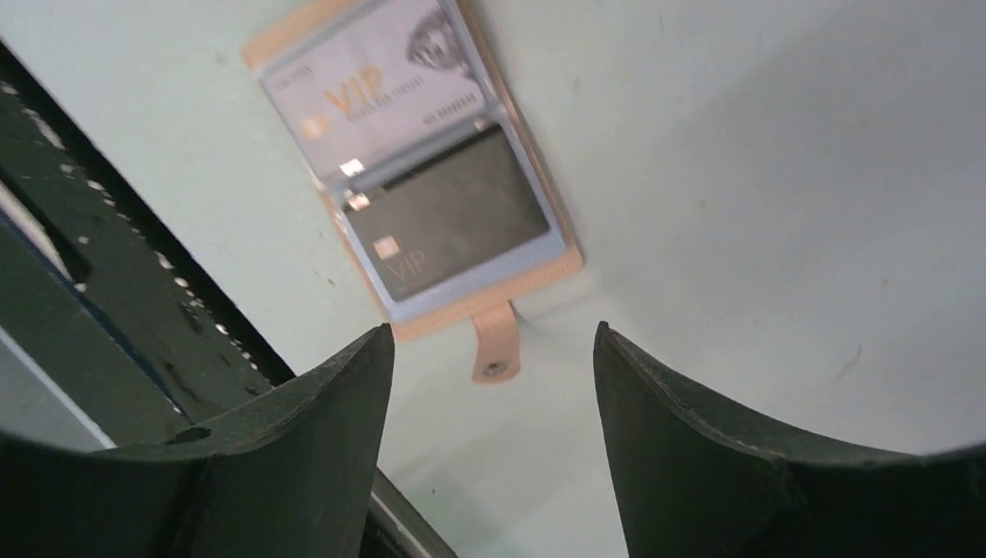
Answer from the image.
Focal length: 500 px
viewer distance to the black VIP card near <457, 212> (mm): 230
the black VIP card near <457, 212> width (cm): 5
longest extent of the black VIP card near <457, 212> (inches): 3
